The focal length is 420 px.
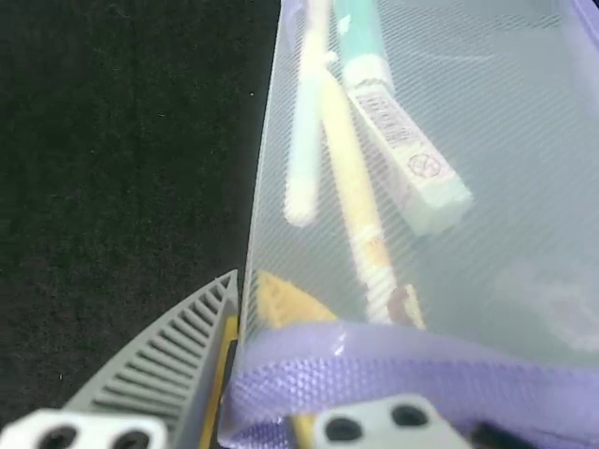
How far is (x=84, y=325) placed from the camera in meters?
0.253

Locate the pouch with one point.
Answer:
[420, 140]

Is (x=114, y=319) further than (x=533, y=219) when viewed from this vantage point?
Yes

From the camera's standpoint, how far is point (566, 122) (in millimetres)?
186

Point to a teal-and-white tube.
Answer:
[393, 121]

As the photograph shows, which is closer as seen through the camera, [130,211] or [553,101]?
[553,101]

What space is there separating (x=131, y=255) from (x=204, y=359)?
0.174 m

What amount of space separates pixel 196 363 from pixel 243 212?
0.157 m

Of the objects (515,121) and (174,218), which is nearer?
(515,121)

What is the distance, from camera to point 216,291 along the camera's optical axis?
0.358ft

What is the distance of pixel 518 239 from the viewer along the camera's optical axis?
0.558ft

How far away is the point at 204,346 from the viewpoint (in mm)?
89

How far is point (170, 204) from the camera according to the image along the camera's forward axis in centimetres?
23.7

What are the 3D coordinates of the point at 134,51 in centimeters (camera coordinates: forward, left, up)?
(21.9, 7.9, 8.5)

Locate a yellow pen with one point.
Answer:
(351,195)

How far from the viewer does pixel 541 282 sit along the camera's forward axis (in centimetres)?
16.6

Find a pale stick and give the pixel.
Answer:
(304, 121)

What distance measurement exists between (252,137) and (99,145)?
0.082m

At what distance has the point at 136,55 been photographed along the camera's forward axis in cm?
22.0

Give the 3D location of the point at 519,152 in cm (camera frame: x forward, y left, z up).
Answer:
(18.1, -9.8, 2.8)

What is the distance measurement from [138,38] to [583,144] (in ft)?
0.704
